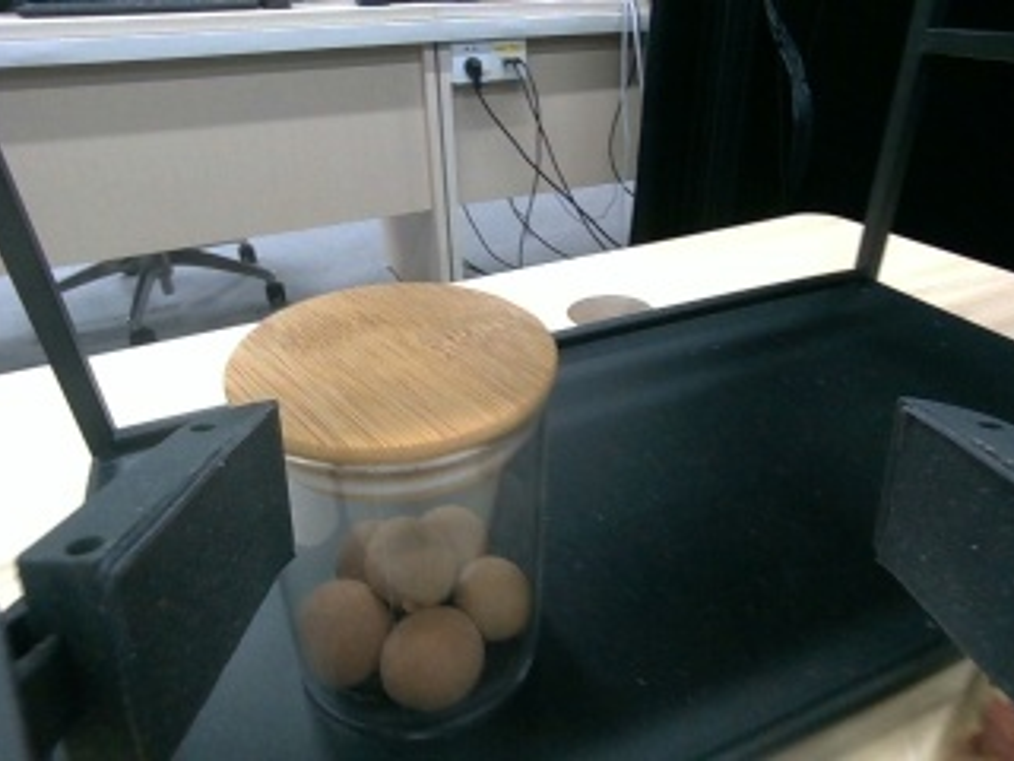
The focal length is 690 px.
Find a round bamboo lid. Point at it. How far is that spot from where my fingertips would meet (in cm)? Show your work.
Where the fingertips would meet: at (587, 426), depth ≈ 11.4 cm
Round bamboo lid: at (404, 369), depth ≈ 13.6 cm
Ahead = object depth - fingertip depth = 13.6 - 11.4 = 2.2 cm
Right of the fingertips ≈ -3.4 cm
Down from the fingertips ≈ -1.0 cm
Straight-line distance = √(ahead² + right² + down²) = √(2.2² + (-3.4)² + (-1.0)²) = 4.2 cm
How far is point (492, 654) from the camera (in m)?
0.156
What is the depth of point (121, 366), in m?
0.339
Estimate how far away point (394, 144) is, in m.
1.508
